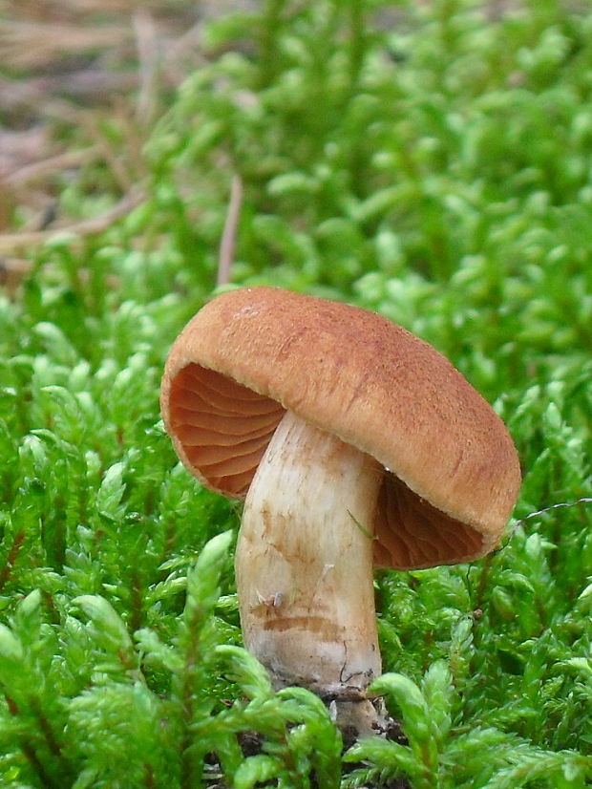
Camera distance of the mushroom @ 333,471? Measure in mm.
I'd say 172 millimetres.

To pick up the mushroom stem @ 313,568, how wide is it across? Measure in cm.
Roughly 1.8 centimetres.

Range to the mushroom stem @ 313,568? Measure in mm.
I'd say 171 millimetres.

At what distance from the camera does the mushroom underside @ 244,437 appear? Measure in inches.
7.7 inches.

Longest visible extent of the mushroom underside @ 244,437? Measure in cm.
Probably 5.1 centimetres.

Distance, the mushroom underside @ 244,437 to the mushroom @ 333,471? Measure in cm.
roughly 2.7 centimetres

